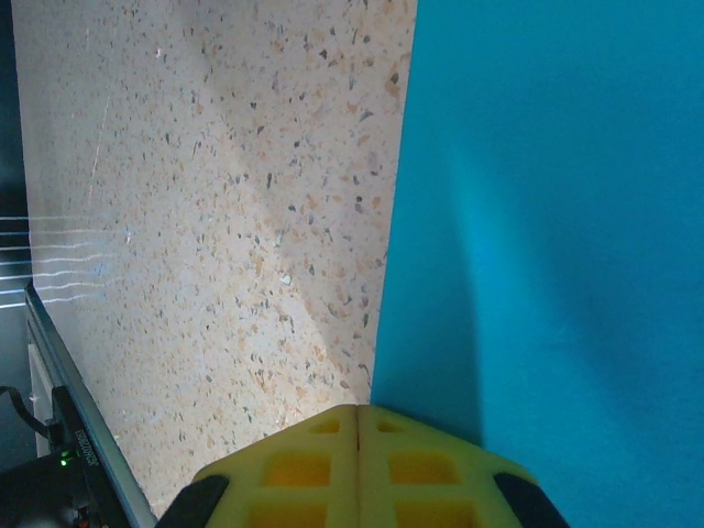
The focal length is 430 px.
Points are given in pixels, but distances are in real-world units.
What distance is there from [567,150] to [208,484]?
0.228 feet

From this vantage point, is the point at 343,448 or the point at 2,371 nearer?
the point at 343,448

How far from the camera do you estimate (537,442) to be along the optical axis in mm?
68

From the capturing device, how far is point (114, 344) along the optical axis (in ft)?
0.813

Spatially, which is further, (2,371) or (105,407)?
(2,371)

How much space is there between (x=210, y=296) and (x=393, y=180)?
0.297 feet

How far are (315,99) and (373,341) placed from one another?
0.187 feet

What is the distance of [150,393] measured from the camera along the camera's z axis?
209 millimetres

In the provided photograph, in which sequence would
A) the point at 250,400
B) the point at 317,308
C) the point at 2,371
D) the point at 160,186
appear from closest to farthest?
1. the point at 317,308
2. the point at 250,400
3. the point at 160,186
4. the point at 2,371

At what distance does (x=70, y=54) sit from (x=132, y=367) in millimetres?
194

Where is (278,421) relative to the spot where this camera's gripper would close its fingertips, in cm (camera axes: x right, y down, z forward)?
(-2.3, 1.0, 3.2)

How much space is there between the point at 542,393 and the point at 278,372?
0.076 meters

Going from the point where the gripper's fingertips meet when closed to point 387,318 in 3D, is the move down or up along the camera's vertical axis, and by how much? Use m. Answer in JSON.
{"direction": "up", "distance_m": 0.024}

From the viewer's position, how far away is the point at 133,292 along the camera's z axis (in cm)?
21.3

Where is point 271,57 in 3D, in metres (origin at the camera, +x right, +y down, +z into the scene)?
(-0.021, -0.054, 0.111)

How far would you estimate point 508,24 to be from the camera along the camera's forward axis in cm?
6.4

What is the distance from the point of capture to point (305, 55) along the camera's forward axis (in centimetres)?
10.1

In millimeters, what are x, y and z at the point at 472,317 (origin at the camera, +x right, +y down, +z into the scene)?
(20, 8, 73)

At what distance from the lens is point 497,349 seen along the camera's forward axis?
2.78 inches

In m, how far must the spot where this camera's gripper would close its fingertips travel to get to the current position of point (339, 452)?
0.023

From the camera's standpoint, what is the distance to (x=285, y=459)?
7.2 centimetres

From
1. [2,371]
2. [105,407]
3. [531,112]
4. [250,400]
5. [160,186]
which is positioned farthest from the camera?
[2,371]

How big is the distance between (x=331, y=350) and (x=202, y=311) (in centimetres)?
7.1

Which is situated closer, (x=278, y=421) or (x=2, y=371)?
(x=278, y=421)

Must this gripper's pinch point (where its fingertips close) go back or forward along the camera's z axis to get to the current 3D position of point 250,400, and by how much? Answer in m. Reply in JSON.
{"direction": "forward", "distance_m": 0.043}

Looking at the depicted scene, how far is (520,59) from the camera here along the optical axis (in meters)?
0.063

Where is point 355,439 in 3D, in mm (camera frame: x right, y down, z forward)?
(0, 30, 75)
